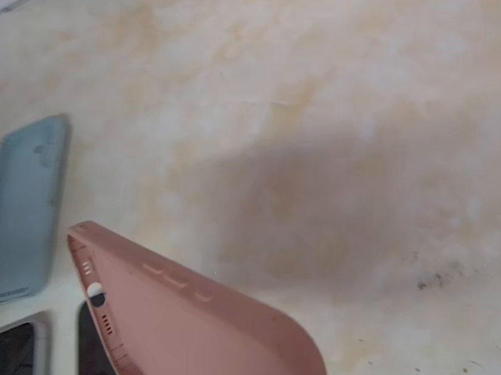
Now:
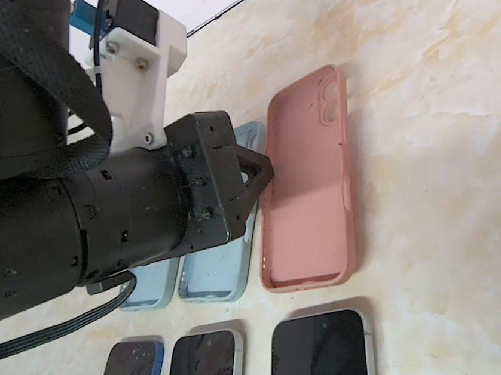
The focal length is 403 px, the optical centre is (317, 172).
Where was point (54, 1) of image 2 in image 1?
moved
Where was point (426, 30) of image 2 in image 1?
[215, 33]
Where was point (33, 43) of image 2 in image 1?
moved
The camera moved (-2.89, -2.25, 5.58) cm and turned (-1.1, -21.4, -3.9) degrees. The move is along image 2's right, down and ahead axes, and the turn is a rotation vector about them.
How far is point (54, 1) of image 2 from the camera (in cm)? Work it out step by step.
Same point in image 1: it moved, so can't triangulate
Depth by eye ≈ 13.6 cm
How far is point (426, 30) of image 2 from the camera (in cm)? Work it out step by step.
Same point in image 1: (215, 33)
Lens distortion: small, but non-square pixels can throw off triangulation
Depth by eye ≈ 30.2 cm
